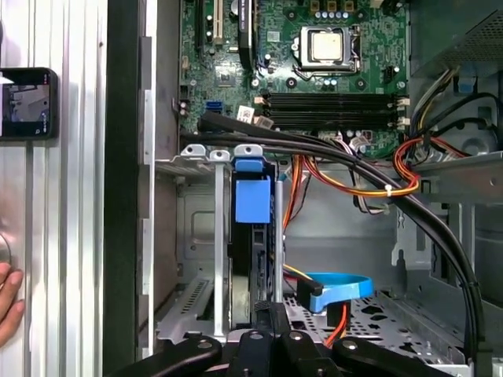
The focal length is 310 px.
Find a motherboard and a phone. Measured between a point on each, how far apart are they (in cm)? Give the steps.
Motherboard: at (315, 66), depth ≈ 33.3 cm
Phone: at (28, 93), depth ≈ 34.4 cm
Difference across the image ≈ 31.9 cm
Depth difference = 34.4 - 33.3 = 1.1 cm
Straight-line distance = √(difference across the image² + depth difference²) = √(31.9² + 1.1²) = 31.9 cm
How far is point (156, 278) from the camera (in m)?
0.253
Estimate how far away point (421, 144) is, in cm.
33.6
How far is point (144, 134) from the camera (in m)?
0.184
